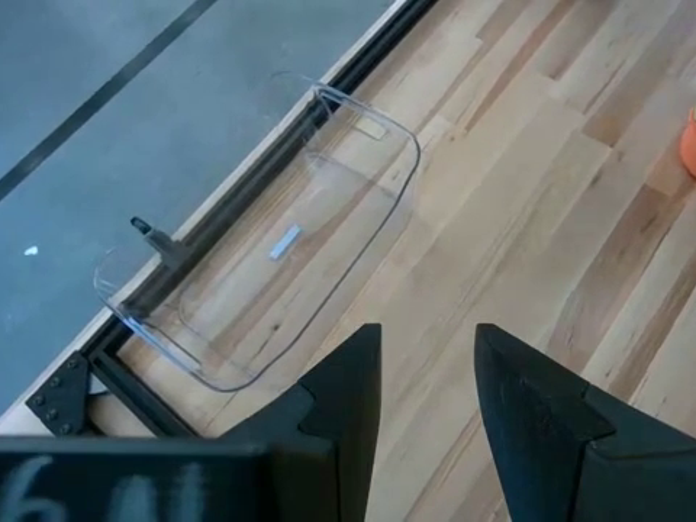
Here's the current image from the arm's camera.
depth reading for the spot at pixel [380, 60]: 553 mm
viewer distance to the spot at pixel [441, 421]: 402 mm
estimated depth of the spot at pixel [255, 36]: 1820 mm
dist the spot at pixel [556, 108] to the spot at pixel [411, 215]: 203 mm
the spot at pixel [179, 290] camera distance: 488 mm
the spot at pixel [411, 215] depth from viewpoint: 477 mm
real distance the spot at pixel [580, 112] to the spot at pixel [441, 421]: 357 mm
